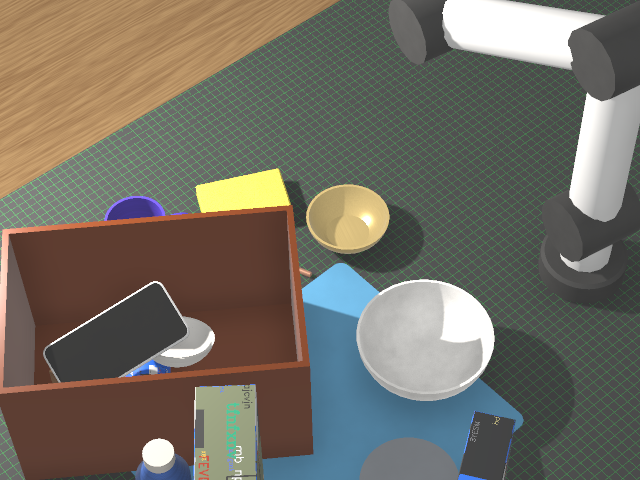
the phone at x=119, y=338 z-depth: 5.1 feet.
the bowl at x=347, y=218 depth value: 5.8 feet.
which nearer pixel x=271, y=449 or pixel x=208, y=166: Pixel x=271, y=449.
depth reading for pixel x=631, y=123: 4.9 feet.
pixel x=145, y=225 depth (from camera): 5.1 feet.
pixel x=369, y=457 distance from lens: 5.2 feet.
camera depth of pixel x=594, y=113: 4.9 feet.
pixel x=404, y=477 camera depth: 5.1 feet.
